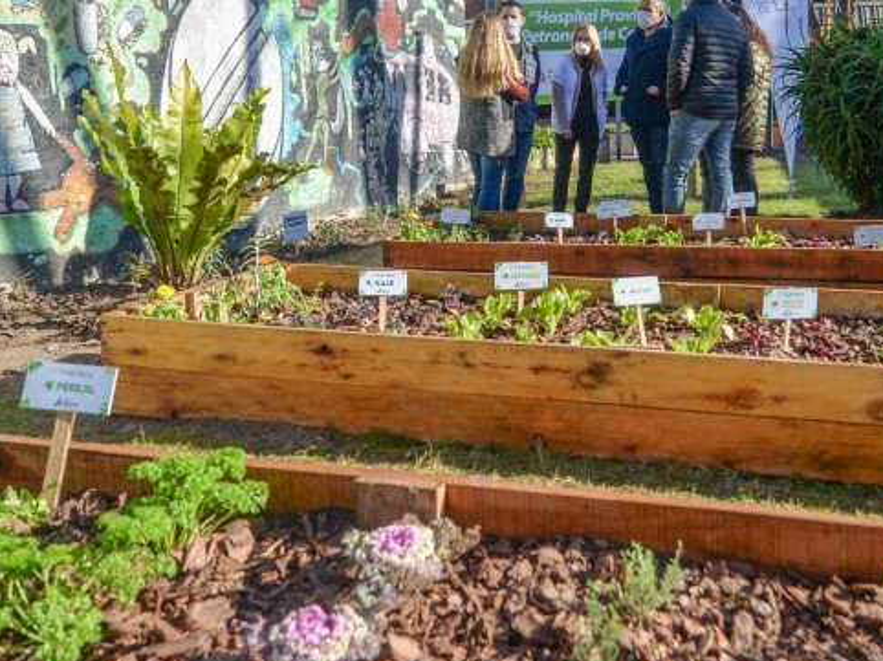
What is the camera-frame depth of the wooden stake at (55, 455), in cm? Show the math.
Edges: (66, 412), (48, 507)
Physical size across the view ≈ 24.3 cm
Apparent size = √((66 − 48)² + (507 − 412)²) = 97 px
Focal length ≈ 1220 px
Depth = focal length × physical size ÷ apparent size = 1220 × 24.3 ÷ 97 = 305.6 cm
